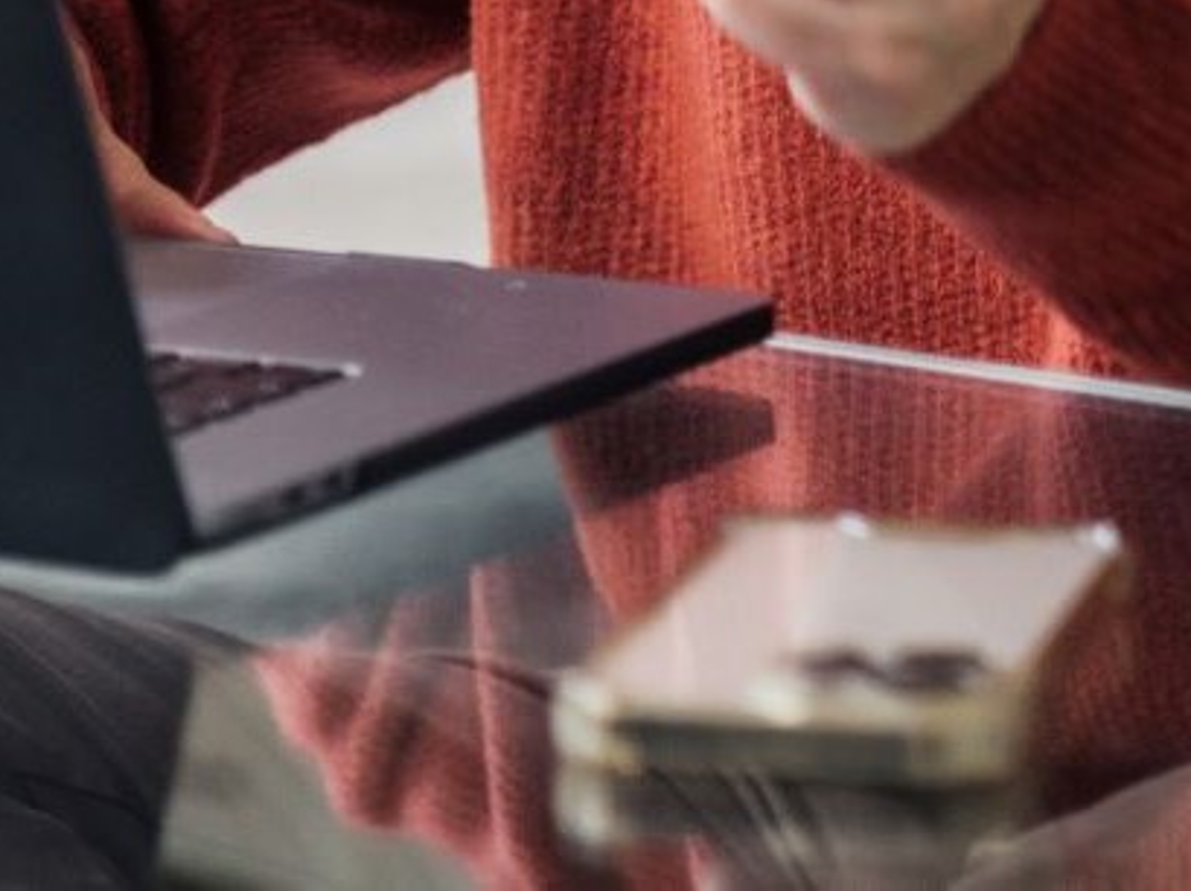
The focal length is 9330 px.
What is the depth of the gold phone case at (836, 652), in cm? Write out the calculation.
Edges: (564, 677), (1045, 699)
Real size: about 8.6 cm
Size in the image = sqrt((1045 - 564)^2 + (699 - 677)^2) = 482 px
Depth = focal length * real size / size in the image = 9330 * 8.6 / 482 = 166.5 cm
